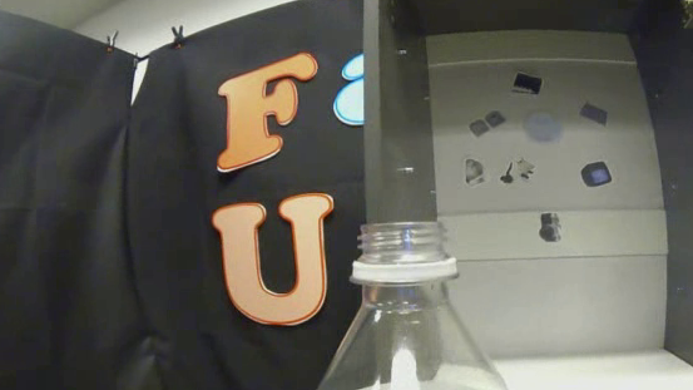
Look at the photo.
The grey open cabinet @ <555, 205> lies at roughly 53.2 centimeters from the camera.
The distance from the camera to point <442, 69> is 64.7 centimeters.
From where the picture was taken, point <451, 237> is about 57.5 centimeters away.
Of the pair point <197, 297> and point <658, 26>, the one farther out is point <197, 297>.
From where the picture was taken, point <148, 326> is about 90.3 centimeters away.
